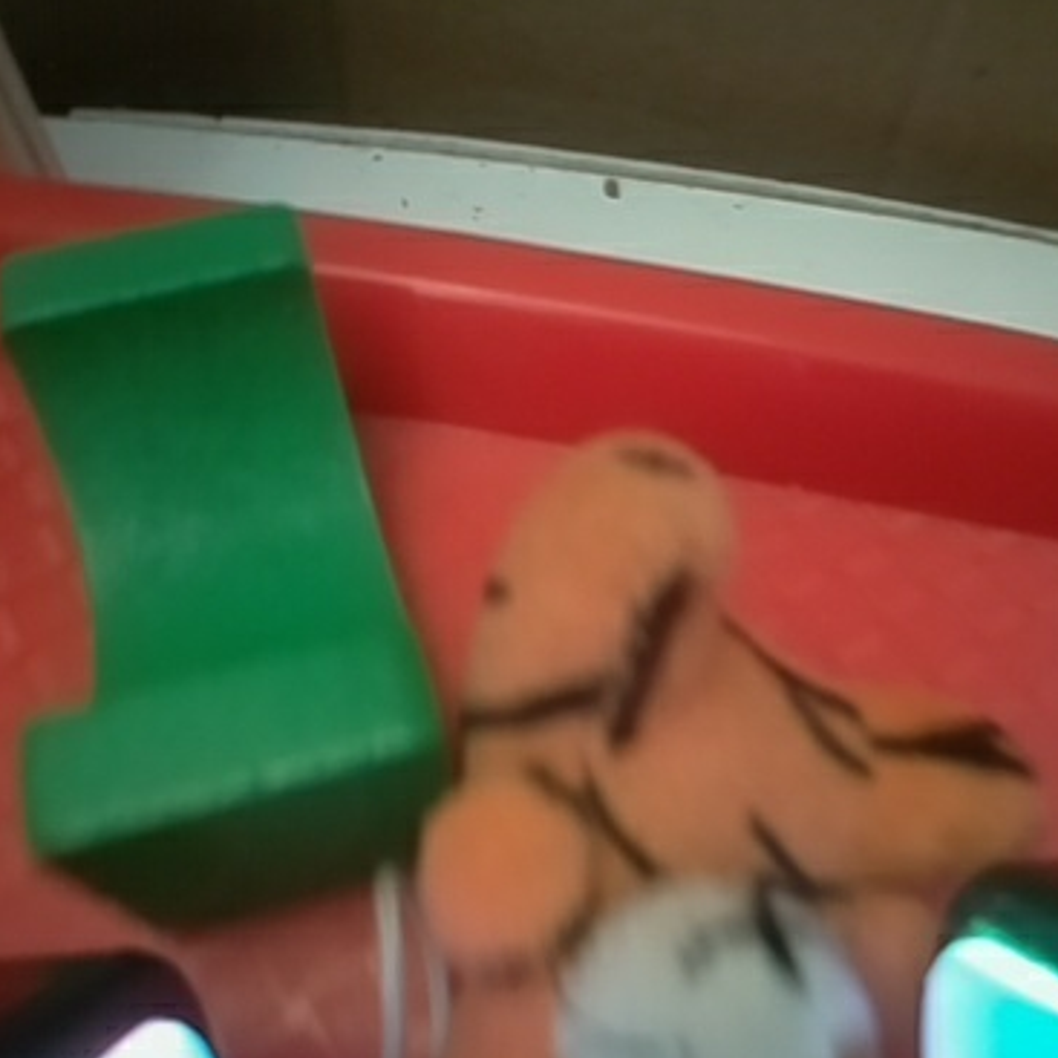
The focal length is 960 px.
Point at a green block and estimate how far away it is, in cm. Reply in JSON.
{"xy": [255, 756], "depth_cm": 7.2}
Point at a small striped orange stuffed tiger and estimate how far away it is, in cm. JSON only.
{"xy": [690, 851], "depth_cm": 6.7}
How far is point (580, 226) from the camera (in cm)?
14.0
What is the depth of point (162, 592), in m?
0.086
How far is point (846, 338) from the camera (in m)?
0.105
